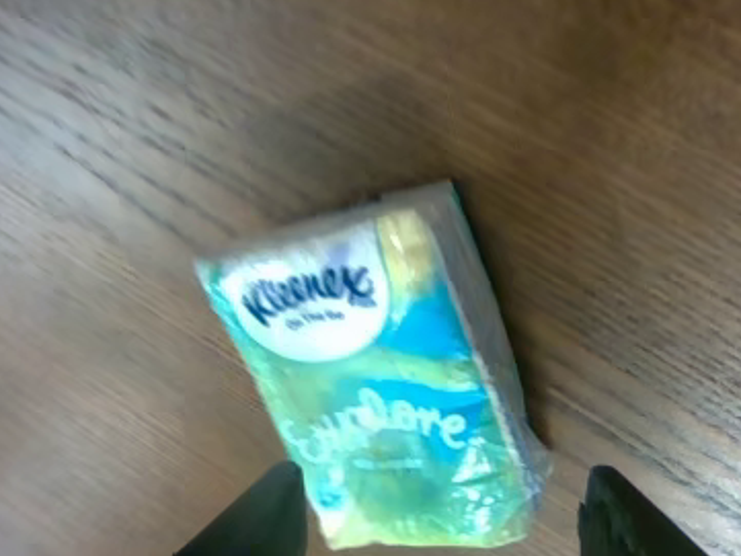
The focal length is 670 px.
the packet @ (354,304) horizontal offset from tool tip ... 16 millimeters left
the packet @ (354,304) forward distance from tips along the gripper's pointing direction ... 37 millimeters
